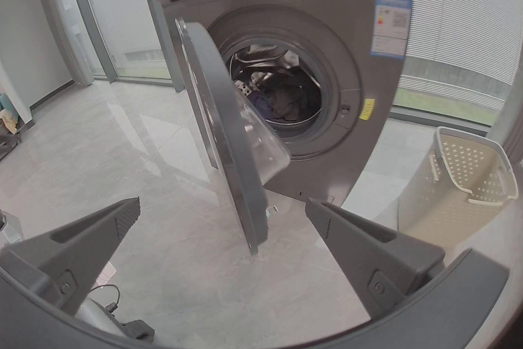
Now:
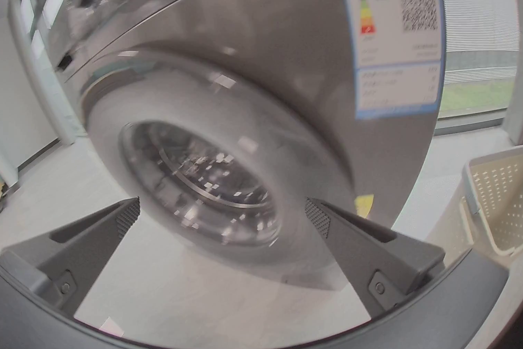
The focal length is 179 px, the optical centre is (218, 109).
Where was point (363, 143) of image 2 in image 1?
[372, 66]
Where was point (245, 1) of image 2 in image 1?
[341, 1]
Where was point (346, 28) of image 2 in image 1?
[373, 20]
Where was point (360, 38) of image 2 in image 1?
[377, 25]
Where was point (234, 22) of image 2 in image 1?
[334, 6]
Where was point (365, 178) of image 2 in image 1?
[369, 86]
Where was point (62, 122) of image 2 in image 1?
[80, 63]
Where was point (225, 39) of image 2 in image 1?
[328, 12]
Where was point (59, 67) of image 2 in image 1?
out of view
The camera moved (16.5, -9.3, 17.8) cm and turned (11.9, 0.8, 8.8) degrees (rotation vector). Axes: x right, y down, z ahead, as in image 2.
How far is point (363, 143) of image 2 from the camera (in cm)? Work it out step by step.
In image 1: (372, 66)
Lens distortion: too large to triangulate
Estimated depth: about 11.6 cm
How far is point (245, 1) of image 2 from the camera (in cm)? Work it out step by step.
In image 1: (341, 1)
Lens distortion: too large to triangulate
Estimated depth: about 10.6 cm
